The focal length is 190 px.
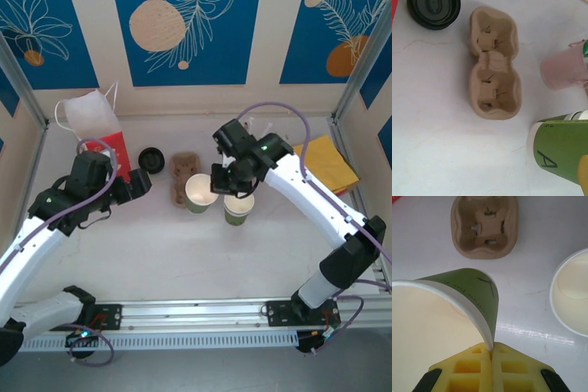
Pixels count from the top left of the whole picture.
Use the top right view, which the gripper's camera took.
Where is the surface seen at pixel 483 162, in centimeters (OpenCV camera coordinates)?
(-1.3, 12.3, 36.8)

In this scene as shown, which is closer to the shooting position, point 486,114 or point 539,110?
point 486,114

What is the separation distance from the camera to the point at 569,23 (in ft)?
1.957

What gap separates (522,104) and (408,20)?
291 mm

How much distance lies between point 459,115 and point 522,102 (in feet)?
0.517

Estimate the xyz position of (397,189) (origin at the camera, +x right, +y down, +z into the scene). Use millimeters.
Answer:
(-141, 140, 286)

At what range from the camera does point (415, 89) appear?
324mm

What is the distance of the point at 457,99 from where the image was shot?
36.1 cm

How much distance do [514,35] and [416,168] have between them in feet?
1.003

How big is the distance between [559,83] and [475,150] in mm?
257

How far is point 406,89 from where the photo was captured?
0.316 m

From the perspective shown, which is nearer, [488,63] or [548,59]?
[488,63]

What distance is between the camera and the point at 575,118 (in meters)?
0.343

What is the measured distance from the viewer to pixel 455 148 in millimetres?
344

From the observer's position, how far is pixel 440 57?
0.358 m

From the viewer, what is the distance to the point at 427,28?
13.48 inches
